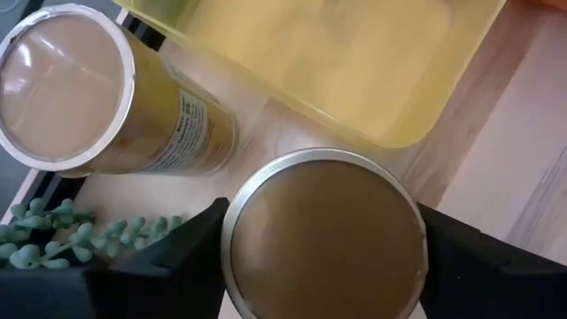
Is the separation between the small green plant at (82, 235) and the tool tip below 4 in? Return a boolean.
false
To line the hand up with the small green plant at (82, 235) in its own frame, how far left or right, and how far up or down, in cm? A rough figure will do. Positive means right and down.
[-13, 4]
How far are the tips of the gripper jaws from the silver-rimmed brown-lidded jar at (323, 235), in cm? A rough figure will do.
3
